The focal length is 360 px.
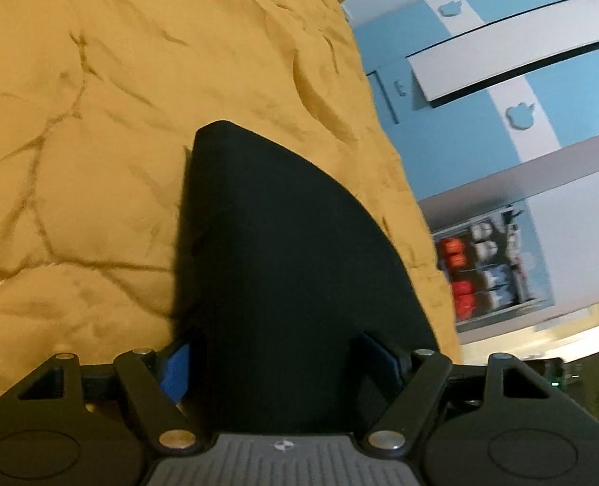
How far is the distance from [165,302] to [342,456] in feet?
0.31

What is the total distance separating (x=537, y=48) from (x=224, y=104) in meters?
1.88

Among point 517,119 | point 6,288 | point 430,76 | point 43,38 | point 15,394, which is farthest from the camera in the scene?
point 430,76

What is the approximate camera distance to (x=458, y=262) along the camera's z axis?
1701 millimetres

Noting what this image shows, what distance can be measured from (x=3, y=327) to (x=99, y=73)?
0.12 metres

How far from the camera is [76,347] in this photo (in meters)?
0.09

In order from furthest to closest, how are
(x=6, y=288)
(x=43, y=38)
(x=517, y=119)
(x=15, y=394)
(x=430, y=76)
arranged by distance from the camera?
(x=430, y=76) → (x=517, y=119) → (x=43, y=38) → (x=6, y=288) → (x=15, y=394)

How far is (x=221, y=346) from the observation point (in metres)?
0.11

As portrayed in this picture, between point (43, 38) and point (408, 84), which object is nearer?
point (43, 38)

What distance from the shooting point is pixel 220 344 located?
4.35 inches

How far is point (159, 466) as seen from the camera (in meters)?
0.05

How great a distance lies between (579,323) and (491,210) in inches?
92.52

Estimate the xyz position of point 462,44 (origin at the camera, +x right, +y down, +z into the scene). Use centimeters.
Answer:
(88.3, -106.0, 153.5)

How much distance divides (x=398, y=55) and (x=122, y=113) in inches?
79.83

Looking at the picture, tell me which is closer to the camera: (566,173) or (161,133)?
(161,133)

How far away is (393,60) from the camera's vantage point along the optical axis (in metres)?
1.78

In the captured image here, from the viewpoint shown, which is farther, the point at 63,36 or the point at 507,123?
the point at 507,123

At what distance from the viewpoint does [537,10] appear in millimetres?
1283

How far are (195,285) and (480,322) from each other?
1.86 meters

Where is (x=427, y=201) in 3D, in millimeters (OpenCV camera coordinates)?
(609, -198, 1612)

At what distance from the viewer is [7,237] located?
81 millimetres

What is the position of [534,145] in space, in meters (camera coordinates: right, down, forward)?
(1.060, -0.440, 1.295)

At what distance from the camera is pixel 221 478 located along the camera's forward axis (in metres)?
0.05
